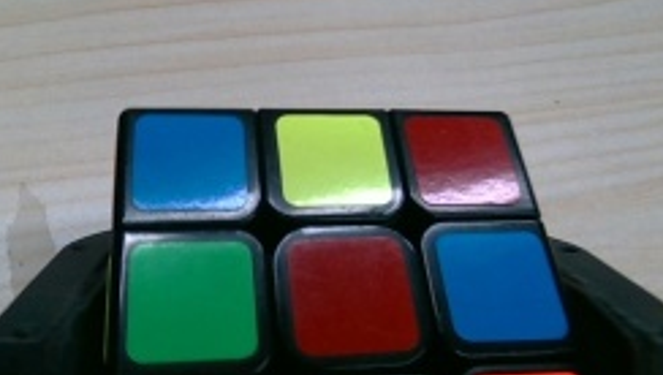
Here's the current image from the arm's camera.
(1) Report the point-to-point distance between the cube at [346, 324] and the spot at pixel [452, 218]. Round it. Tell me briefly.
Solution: Looks like 2 cm.
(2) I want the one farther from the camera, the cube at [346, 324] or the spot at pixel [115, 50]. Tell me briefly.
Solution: The spot at pixel [115, 50] is deeper.
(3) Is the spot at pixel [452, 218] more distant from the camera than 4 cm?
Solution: Yes
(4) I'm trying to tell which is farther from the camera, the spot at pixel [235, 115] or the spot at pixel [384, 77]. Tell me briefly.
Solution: The spot at pixel [384, 77] sits farther back.
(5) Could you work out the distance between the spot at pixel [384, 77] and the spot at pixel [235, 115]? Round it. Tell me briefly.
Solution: About 10 cm apart.
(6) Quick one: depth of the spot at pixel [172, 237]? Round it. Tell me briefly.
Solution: I'd say 6 cm.
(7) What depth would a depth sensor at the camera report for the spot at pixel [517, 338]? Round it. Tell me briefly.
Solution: Looks like 6 cm.
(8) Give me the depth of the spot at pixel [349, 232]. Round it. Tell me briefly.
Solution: I'd estimate 7 cm.
